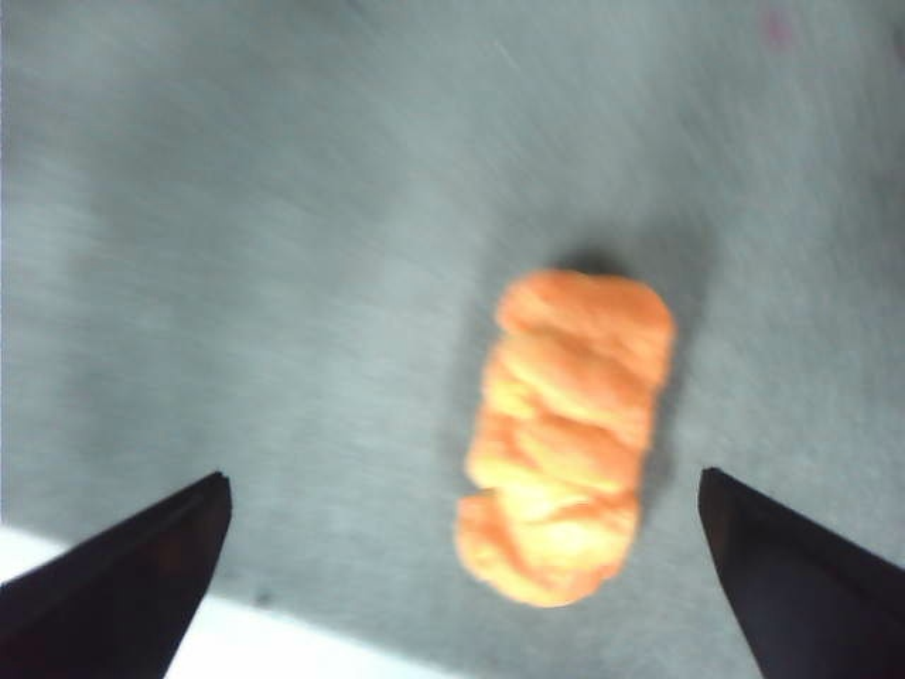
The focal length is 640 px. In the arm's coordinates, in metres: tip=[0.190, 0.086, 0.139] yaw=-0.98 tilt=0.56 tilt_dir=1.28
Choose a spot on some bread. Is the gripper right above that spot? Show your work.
Bread: pixel (569, 430)
Where the gripper would land: (566, 443)
Gap right in the image ≈ 0.001 m
Gap up in the image ≈ 0.003 m
Image right, in the arm's axes = (cos(yaw), sin(yaw)) = (cos(-0.98), sin(-0.98)) = (0.557, -0.830)
Image up, in the arm's axes = (-sin(yaw), cos(yaw)) = (0.830, 0.557)
Move = gap right · image right + gap up · image up = 0.001 · (0.557, -0.830) + 0.003 · (0.830, 0.557) = (0.003, 0.001) m
Goal = tip + move = (0.190, 0.086) + (0.003, 0.001) = (0.193, 0.087) m
Length of the move = √(0.003² + 0.001²) = 0.003 m
Lined up (within 0.02 m)? 0.003 < 0.02, so yes
